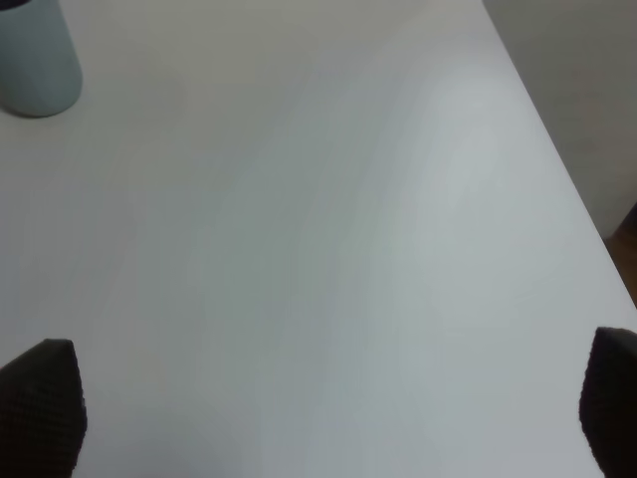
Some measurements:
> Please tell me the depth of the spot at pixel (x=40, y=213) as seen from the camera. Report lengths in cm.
37.4 cm.
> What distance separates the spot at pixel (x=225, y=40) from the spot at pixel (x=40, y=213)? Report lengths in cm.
22.0 cm.
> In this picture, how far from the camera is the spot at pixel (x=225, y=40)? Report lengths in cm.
50.3 cm.
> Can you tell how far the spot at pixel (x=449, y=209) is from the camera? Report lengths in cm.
39.5 cm.
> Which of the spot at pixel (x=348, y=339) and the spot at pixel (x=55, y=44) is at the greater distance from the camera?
The spot at pixel (x=55, y=44).
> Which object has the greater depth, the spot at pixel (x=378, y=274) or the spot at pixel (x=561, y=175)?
The spot at pixel (x=561, y=175).
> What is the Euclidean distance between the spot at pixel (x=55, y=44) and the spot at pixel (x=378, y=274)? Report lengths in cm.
25.9 cm.
